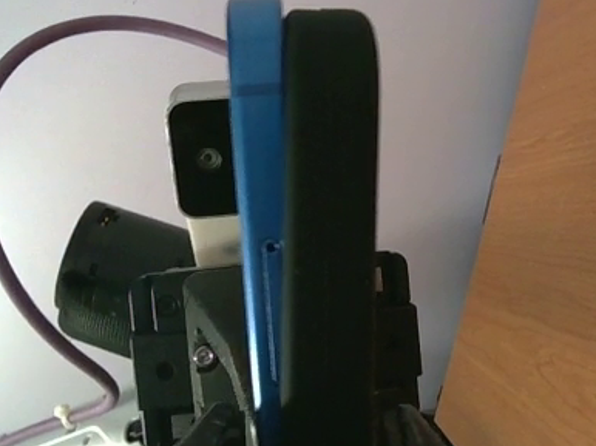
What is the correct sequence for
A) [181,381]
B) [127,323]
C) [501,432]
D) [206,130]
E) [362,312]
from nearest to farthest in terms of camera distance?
[362,312]
[206,130]
[181,381]
[127,323]
[501,432]

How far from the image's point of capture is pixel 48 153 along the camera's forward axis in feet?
2.345

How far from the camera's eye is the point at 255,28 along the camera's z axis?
0.244 feet

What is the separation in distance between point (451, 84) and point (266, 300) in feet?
2.338

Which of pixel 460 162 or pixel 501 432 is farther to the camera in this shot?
pixel 460 162

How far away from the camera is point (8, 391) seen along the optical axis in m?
0.731

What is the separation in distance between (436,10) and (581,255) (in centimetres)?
40.1

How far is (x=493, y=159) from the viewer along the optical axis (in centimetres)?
74.9

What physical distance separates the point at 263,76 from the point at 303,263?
0.92 inches

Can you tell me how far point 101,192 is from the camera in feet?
2.361

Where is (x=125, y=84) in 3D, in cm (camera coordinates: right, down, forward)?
(-20.4, -16.5, 71.6)

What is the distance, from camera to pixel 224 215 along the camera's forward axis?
20.6 cm

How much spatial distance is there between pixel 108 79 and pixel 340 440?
70.6cm

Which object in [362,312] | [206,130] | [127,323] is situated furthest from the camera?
[127,323]

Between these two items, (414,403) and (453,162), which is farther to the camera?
(453,162)

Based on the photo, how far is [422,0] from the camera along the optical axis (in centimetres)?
73.3

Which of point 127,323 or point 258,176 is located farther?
point 127,323

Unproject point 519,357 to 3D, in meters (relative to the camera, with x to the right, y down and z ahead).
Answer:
(0.191, 0.116, 0.518)

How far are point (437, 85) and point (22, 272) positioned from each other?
1.806 ft

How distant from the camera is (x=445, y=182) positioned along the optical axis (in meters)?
0.747

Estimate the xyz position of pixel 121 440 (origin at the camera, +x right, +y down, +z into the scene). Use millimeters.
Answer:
(-99, 122, 339)

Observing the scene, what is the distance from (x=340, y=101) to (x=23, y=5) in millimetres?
751

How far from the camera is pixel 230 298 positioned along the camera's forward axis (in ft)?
0.585
